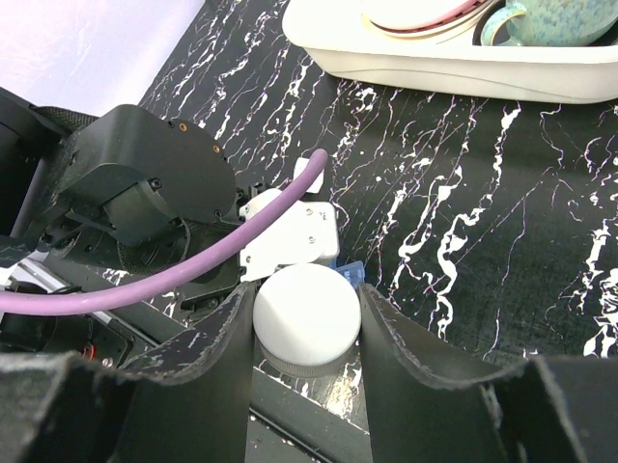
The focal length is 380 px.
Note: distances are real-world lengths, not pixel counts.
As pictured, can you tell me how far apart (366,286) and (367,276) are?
272 mm

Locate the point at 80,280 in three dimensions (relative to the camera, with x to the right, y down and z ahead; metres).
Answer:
(-0.389, 0.075, 0.628)

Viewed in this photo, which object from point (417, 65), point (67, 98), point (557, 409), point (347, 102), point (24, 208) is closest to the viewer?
point (557, 409)

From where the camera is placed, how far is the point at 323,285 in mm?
136

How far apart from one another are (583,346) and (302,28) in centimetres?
50.5

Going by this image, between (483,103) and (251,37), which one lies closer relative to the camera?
(483,103)

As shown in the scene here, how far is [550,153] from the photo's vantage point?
375mm

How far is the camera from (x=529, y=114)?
0.402m

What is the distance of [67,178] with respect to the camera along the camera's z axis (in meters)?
0.176

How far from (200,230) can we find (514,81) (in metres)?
0.354

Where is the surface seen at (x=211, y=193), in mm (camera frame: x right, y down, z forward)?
(-52, -22, 195)

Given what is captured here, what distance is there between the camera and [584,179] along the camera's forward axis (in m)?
0.351

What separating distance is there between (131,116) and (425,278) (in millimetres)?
300

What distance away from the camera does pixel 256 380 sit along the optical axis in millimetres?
417

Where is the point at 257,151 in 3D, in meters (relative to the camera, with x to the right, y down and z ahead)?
(-0.083, -0.125, 0.564)

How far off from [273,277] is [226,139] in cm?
51.5

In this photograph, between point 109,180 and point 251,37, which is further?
point 251,37

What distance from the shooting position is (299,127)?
0.546 metres

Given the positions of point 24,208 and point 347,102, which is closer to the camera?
point 24,208

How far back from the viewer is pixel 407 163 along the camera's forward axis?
1.453 ft

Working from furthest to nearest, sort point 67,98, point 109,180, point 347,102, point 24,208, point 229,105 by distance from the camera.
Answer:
point 67,98 → point 229,105 → point 347,102 → point 24,208 → point 109,180

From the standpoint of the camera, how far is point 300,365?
124 millimetres

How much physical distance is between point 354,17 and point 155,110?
420 millimetres
